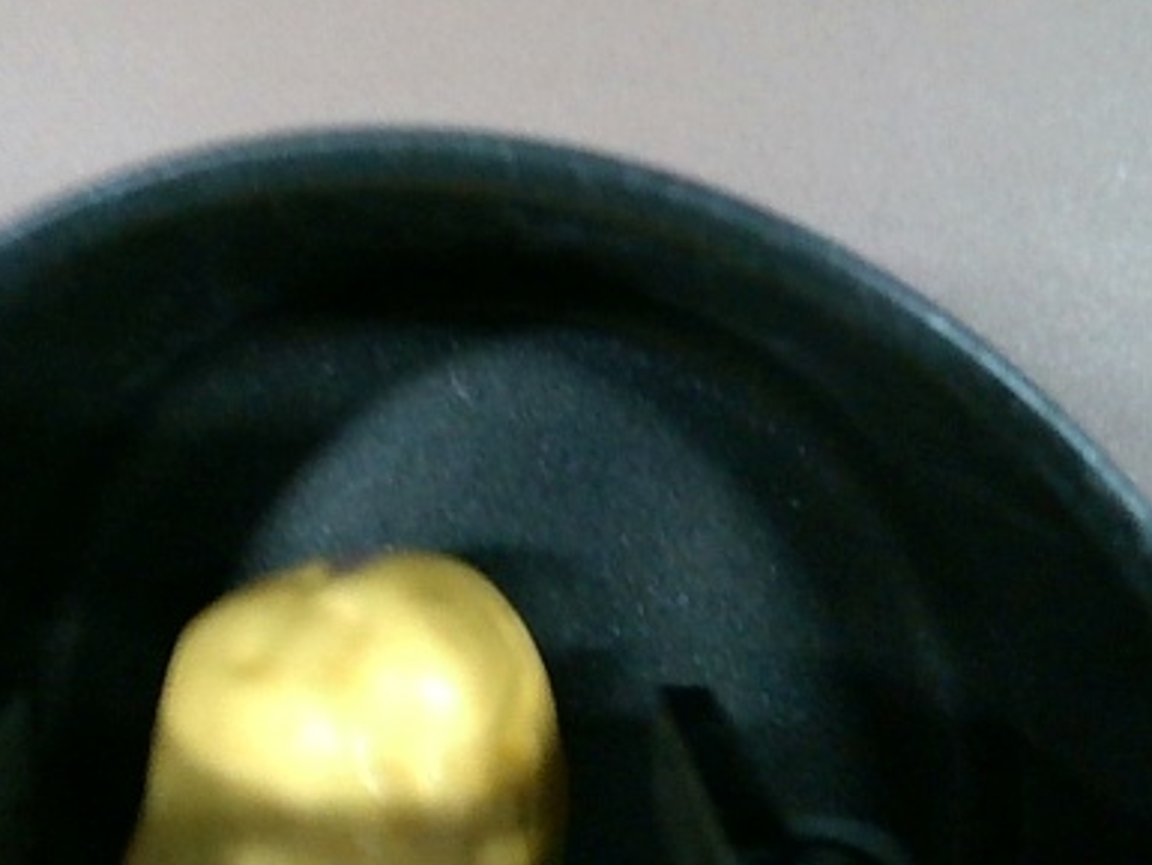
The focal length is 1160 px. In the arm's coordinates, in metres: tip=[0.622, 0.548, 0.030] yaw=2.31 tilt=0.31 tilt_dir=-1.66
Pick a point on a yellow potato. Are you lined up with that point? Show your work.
Yellow potato: at (342, 776)
Spot straight below the gripper: (344, 719)
Offset right in the image ≈ 0.006 m
Offset up in the image ≈ -0.002 m
Image right, in the arm's axes = (cos(yaw), sin(yaw)) = (cos(2.31), sin(2.31)) = (-0.674, 0.739)
Image up, in the arm's axes = (-sin(yaw), cos(yaw)) = (-0.739, -0.674)
Move = offset right × image right + offset up × image up = 0.006 × (-0.674, 0.739) + (-0.002) × (-0.739, -0.674) = (-0.003, 0.006) m
Goal = tip + move = (0.622, 0.548) + (-0.003, 0.006) = (0.619, 0.554) m
Distance to move = √((-0.003)² + 0.006²) = 0.007 m
Lined up (within 0.02 m)? 0.007 < 0.02, so yes
